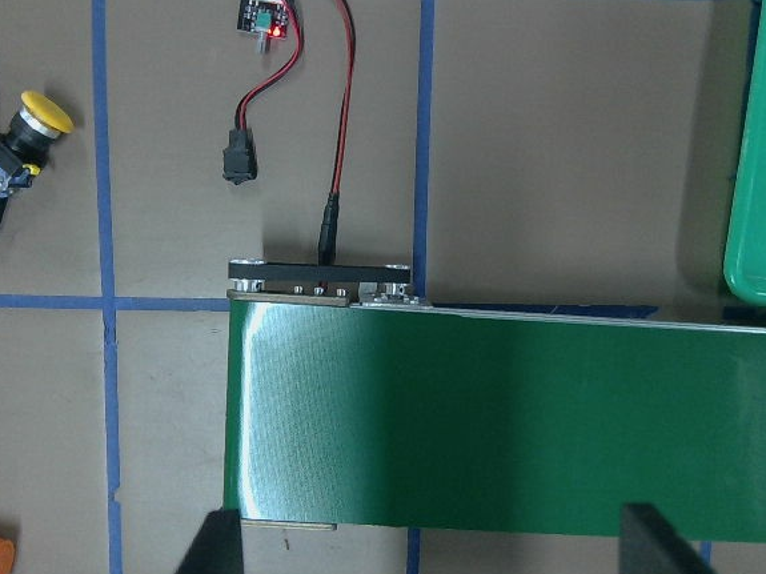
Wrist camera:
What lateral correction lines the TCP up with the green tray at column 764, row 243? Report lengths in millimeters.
Around 280 mm to the right.

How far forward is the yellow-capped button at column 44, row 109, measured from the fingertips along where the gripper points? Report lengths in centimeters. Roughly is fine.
About 28 cm.

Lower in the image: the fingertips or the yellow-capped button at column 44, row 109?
In the image, the fingertips appear lower than the yellow-capped button at column 44, row 109.

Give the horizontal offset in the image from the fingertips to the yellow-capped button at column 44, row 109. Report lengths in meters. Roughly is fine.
My estimate is 0.25 m to the left.

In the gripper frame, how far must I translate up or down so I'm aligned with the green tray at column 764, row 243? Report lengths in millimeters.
Move the gripper 64 mm up.

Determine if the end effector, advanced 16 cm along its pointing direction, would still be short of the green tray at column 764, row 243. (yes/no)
yes

